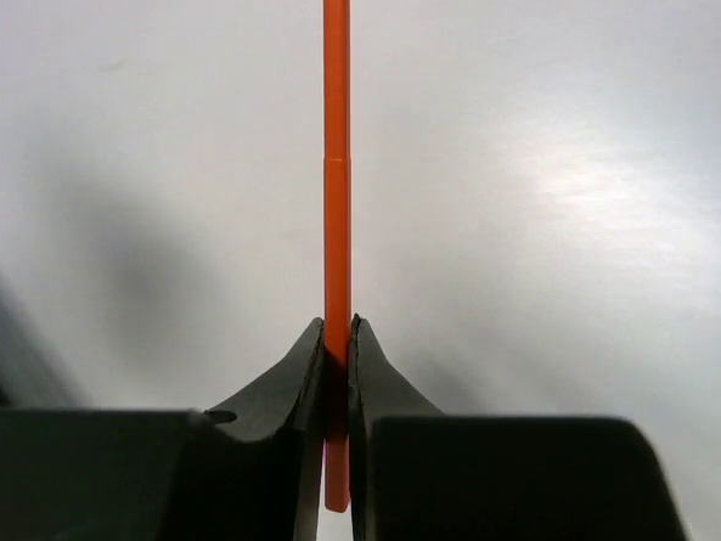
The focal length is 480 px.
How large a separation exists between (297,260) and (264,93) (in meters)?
0.104

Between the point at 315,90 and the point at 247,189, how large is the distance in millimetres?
71

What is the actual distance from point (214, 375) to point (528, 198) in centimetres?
21.0

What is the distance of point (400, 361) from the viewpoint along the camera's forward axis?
0.249 metres

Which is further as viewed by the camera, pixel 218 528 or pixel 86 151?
pixel 86 151

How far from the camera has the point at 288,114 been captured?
0.279 metres

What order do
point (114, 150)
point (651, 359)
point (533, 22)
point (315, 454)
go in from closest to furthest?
1. point (315, 454)
2. point (651, 359)
3. point (533, 22)
4. point (114, 150)

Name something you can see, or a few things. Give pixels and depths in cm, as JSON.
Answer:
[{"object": "orange chopstick", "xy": [338, 221], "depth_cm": 11.2}]

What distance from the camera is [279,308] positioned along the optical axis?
279mm

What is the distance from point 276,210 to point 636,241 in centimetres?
18.7

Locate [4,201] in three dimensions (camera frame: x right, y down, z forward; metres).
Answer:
(-0.291, -0.057, 0.385)

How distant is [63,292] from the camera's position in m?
0.354

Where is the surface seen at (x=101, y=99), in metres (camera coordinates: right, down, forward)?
(-0.187, -0.124, 0.342)

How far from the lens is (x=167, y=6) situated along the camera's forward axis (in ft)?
1.047

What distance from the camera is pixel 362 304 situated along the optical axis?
10.14 inches

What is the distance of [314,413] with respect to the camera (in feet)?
0.301

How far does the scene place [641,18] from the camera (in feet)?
0.687

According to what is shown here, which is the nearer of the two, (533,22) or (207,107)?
(533,22)
